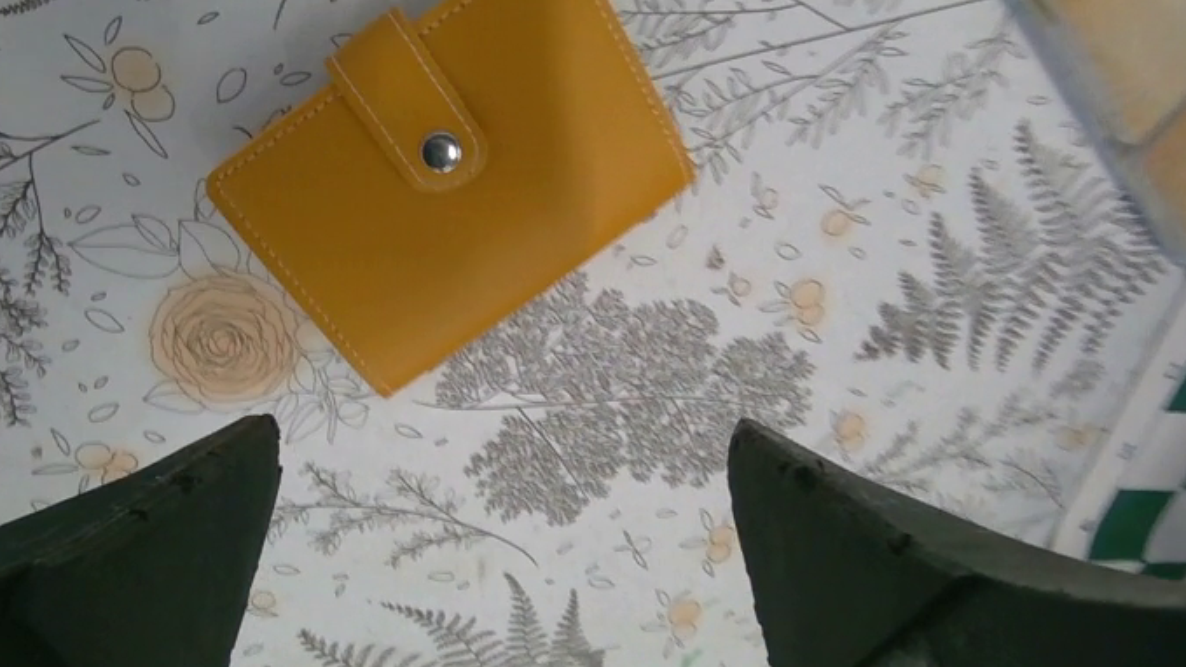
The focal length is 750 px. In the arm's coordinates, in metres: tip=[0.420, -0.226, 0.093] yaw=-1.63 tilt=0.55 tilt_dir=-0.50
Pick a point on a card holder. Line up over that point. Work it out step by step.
Card holder: at (481, 152)
Where the gripper would land: (445, 326)
Error right in the picture ≈ 0.009 m
Error up in the picture ≈ 0.047 m
Picture right, in the arm's axes = (cos(yaw), sin(yaw)) = (cos(-1.63), sin(-1.63)) = (-0.059, -0.998)
Picture up, in the arm's axes = (-sin(yaw), cos(yaw)) = (0.998, -0.059)
Move = error right * picture right + error up * picture up = 0.009 * (-0.059, -0.998) + 0.047 * (0.998, -0.059) = (0.046, -0.012) m
New position = tip + move = (0.420, -0.226) + (0.046, -0.012) = (0.466, -0.238) m
Distance to move = sqrt(0.046^2 + (-0.012)^2) = 0.048 m
Already lined up (within 0.02 m)? 0.048 >= 0.02, so no
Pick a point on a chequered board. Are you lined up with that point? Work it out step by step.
Chequered board: at (1171, 524)
Where the gripper would land: (445, 326)
Error right in the picture ≈ 0.327 m
Error up in the picture ≈ -0.129 m
Picture right, in the arm's axes = (cos(yaw), sin(yaw)) = (cos(-1.63), sin(-1.63)) = (-0.059, -0.998)
Picture up, in the arm's axes = (-sin(yaw), cos(yaw)) = (0.998, -0.059)
Move = error right * picture right + error up * picture up = 0.327 * (-0.059, -0.998) + (-0.129) * (0.998, -0.059) = (-0.148, -0.319) m
New position = tip + move = (0.420, -0.226) + (-0.148, -0.319) = (0.272, -0.545) m
Distance to move = sqrt((-0.148)^2 + (-0.319)^2) = 0.352 m
Lined up (within 0.02 m)? 0.352 >= 0.02, so no
